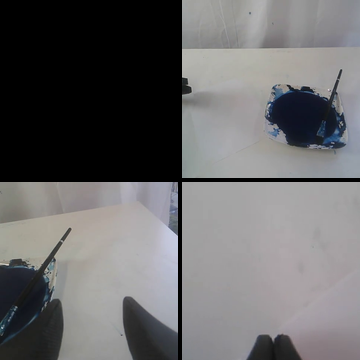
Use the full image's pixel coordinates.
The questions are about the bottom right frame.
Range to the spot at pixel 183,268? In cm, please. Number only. 13.4
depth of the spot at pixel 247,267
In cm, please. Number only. 15.2
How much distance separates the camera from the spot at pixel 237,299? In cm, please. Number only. 14.2
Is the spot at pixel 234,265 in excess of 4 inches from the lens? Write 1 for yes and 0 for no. 1
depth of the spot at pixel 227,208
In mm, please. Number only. 160
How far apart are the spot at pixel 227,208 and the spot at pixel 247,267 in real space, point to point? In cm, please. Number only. 3.4
